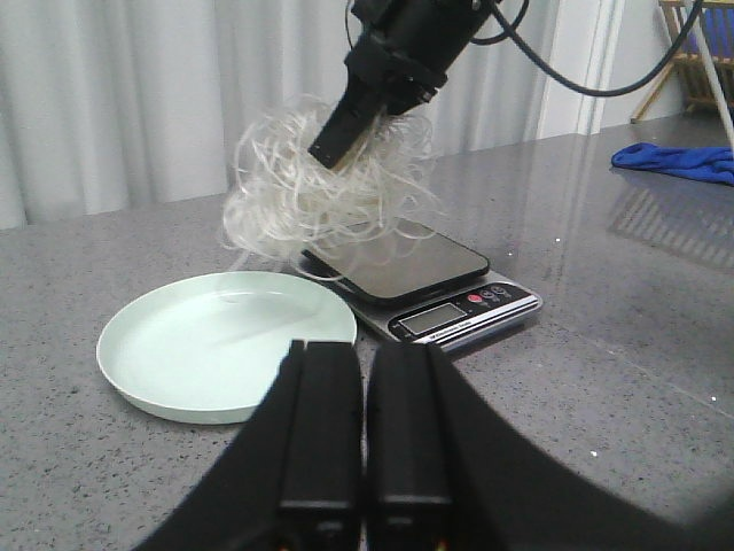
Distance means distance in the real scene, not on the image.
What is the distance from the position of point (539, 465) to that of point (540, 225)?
655 mm

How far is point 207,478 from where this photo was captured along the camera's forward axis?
0.073m

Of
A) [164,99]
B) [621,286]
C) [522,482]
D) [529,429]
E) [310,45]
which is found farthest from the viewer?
[310,45]

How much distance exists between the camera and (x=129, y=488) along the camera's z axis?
0.310 meters

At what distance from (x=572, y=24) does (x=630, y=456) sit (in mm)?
945

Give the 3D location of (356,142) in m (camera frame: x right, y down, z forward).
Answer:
(-0.008, -0.074, 0.390)

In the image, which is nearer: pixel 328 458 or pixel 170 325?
pixel 328 458

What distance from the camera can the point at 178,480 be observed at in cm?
31.5

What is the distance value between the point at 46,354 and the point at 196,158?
1.256 ft

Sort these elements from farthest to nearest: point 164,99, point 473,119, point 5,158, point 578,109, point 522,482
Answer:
point 578,109
point 473,119
point 164,99
point 5,158
point 522,482

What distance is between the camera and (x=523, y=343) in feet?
1.486

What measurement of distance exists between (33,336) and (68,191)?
298 mm

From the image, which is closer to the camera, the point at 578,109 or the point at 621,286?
the point at 621,286

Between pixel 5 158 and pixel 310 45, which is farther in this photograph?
pixel 310 45

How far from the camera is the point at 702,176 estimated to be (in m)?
0.891

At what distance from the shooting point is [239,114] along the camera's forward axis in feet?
2.593

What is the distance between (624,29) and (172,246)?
101.7 centimetres

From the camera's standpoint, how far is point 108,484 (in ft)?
1.023

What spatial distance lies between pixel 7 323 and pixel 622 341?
499 mm

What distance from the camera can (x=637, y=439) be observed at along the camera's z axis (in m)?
0.358

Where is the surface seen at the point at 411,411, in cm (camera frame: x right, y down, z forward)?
(0.7, 2.6, 9.2)

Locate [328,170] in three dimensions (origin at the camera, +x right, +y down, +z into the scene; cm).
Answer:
(-2.8, -5.7, 40.3)

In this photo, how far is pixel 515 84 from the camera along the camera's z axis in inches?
41.46
